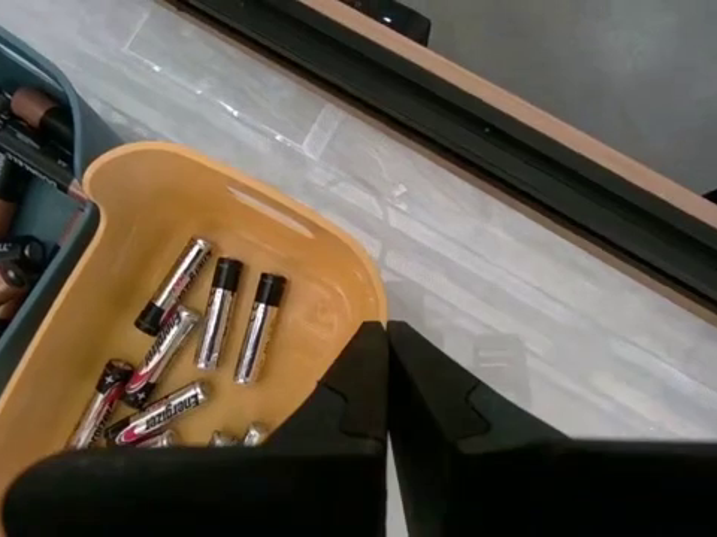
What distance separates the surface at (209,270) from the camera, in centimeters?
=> Approx. 19.0cm
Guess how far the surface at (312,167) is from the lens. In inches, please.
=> Approx. 7.8in
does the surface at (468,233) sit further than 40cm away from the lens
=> No
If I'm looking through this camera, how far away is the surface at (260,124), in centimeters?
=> Approx. 20.1cm
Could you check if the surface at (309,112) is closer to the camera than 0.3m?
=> Yes
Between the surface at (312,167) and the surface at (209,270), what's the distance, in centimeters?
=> Approx. 5.9cm
